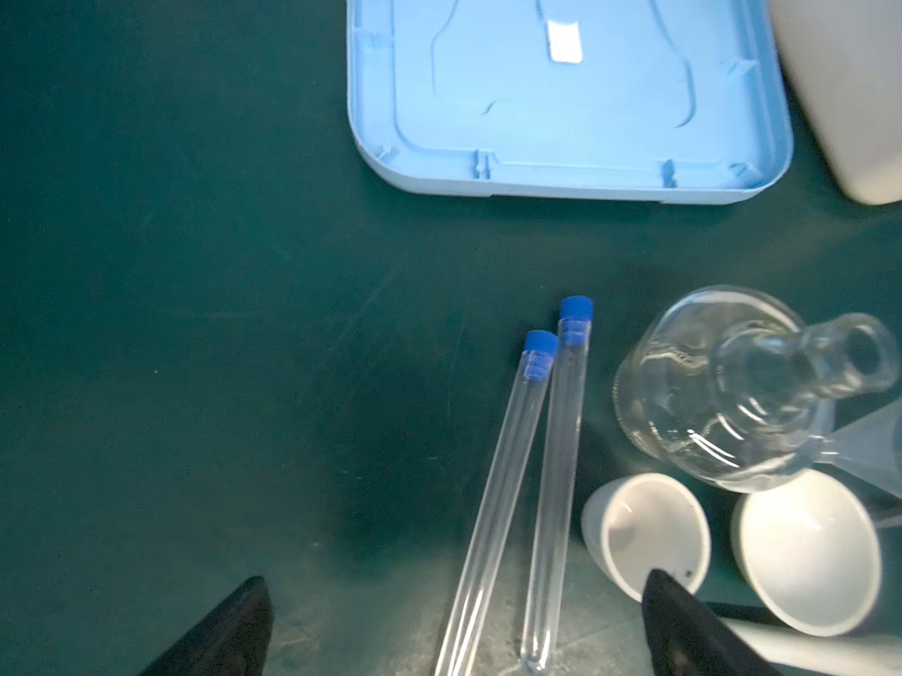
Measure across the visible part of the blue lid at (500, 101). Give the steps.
True size ≈ 23.9 cm
Endpoints: (348, 101), (785, 101)
Size in the image = 785 - 348 = 437 px
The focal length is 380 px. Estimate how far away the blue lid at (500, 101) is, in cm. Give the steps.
Depth = focal length * true size / size in the image = 380 * 23.9 / 437 = 20.8 cm
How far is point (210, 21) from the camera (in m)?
0.200
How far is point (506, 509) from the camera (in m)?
0.172
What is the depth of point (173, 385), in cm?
16.8
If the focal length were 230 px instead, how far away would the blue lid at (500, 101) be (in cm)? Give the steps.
Depth = focal length * true size / size in the image = 230 * 23.9 / 437 = 12.6 cm
